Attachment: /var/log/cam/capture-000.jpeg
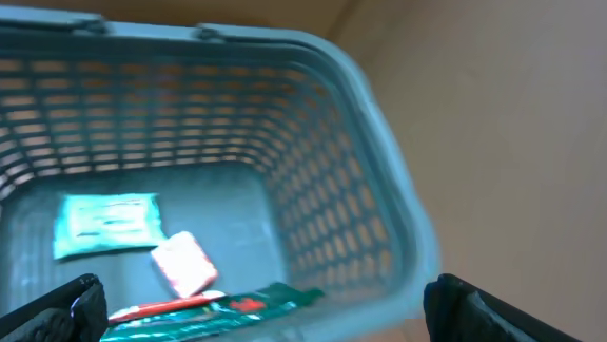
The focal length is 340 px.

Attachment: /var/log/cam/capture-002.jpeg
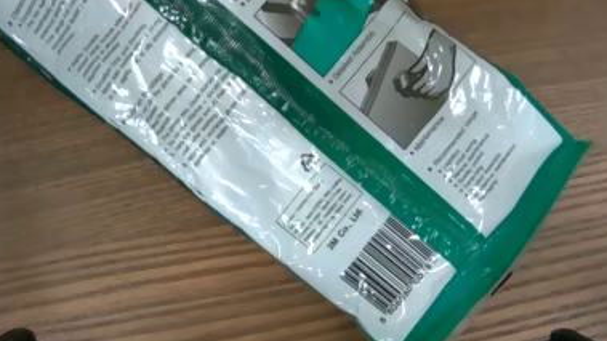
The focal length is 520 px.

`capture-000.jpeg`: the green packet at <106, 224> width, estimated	7 cm
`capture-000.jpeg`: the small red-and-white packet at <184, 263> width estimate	6 cm
